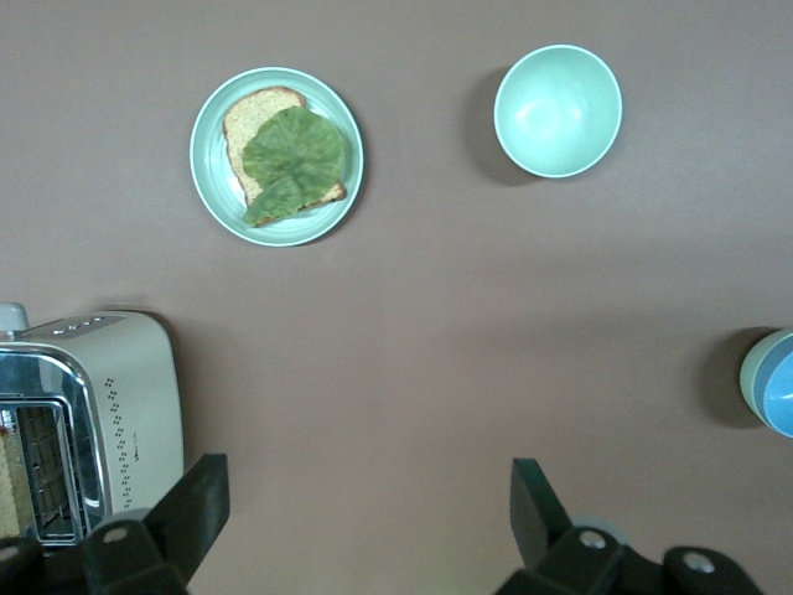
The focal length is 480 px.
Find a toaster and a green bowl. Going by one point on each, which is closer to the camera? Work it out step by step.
Toaster: at (92, 453), depth ≈ 45.2 cm
Green bowl: at (558, 114), depth ≈ 54.6 cm
Comparison: 45.2 < 54.6
Closer to the camera: toaster
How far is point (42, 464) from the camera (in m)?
0.474
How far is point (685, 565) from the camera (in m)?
0.094
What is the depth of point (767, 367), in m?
0.538
